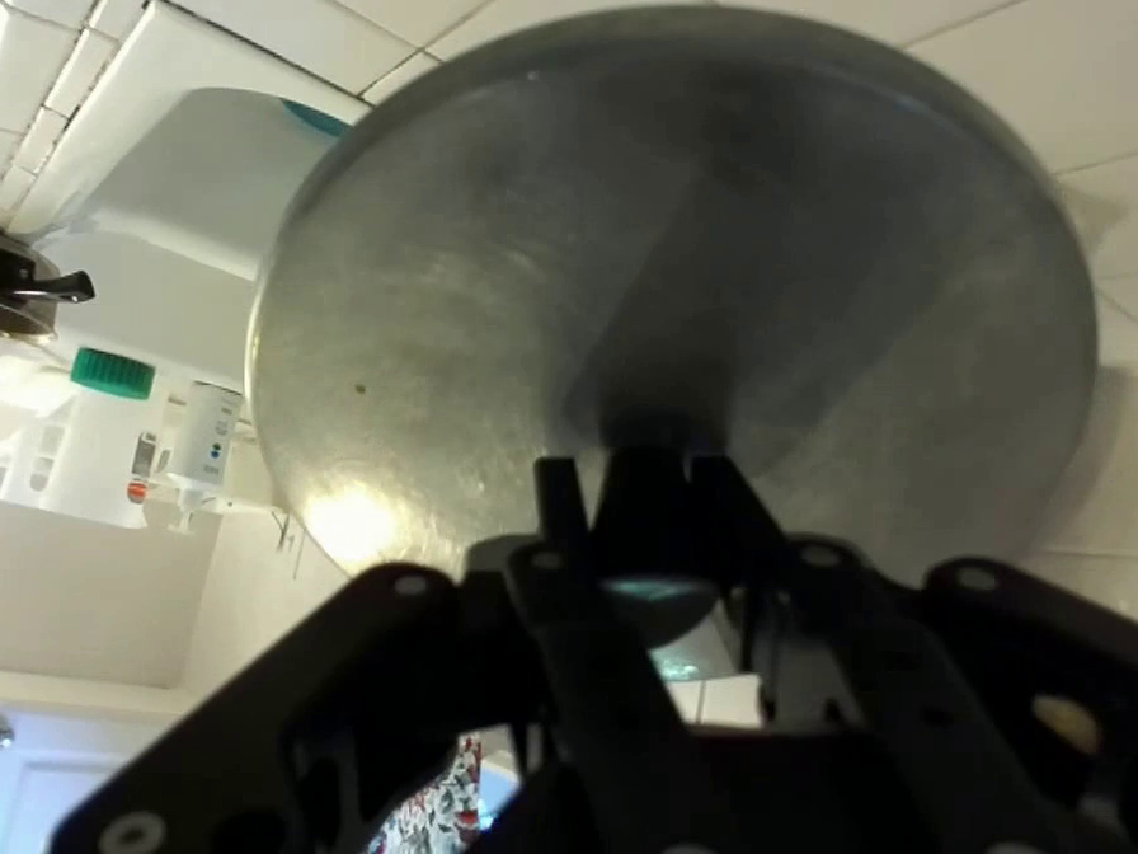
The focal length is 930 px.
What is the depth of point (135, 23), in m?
0.409
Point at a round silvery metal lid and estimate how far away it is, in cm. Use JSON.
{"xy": [683, 229], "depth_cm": 15.1}
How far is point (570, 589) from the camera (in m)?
0.119
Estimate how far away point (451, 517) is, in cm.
19.8
